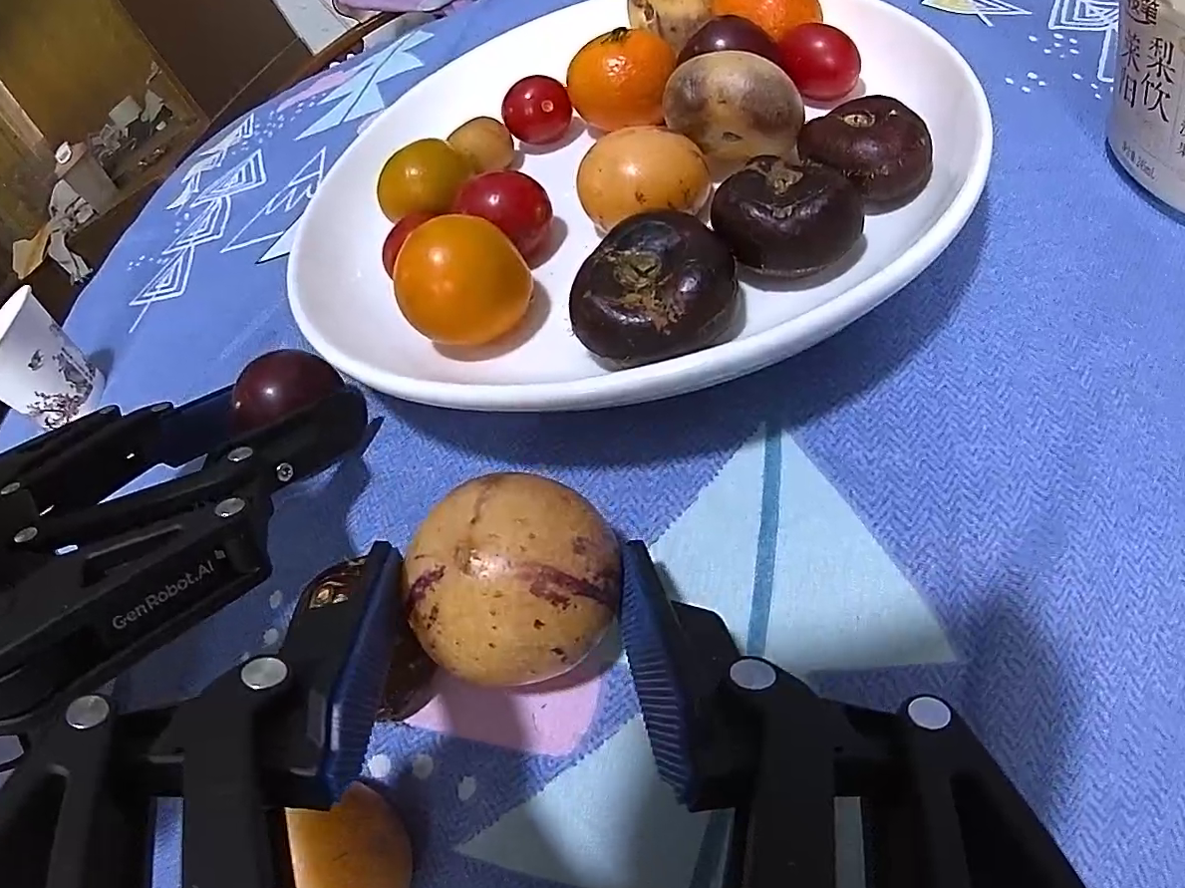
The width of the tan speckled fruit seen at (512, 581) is 4.1 centimeters.
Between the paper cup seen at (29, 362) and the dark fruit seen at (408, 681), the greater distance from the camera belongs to the paper cup.
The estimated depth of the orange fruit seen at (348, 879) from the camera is 9.3 centimeters.
